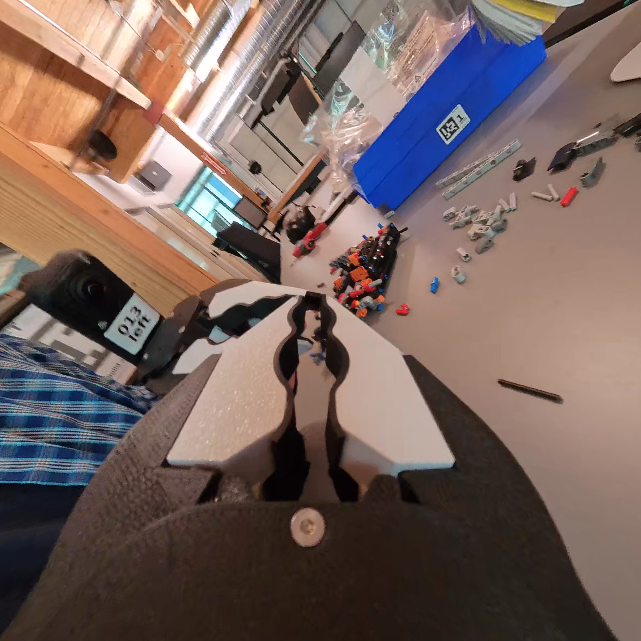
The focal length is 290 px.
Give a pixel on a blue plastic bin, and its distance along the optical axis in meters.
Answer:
(449, 128), 0.439 meters

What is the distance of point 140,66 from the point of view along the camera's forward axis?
404.9cm

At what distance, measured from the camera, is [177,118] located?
4.762 m

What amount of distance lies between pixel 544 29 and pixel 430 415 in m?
0.682

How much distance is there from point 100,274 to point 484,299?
279mm

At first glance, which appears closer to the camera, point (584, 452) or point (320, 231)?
point (584, 452)

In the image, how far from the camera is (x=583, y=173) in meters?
0.234

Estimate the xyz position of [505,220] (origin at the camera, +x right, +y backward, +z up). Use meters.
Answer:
(0.164, -0.266, 0.088)

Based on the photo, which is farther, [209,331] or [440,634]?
[209,331]

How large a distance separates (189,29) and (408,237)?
5.423m

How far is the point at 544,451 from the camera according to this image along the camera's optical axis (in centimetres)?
14.4

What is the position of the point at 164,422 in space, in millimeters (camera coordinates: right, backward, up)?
(-38, -70, -25)

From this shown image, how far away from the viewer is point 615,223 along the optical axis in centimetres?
18.9

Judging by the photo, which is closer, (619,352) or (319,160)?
(619,352)

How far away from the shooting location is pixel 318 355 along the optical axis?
13.68 inches

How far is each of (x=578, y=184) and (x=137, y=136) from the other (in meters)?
5.860

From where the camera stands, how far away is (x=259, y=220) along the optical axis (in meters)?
2.824

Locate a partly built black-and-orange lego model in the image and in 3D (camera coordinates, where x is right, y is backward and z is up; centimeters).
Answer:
(366, 271), at (5.7, -36.6, 6.0)

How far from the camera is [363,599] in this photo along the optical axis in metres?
0.041
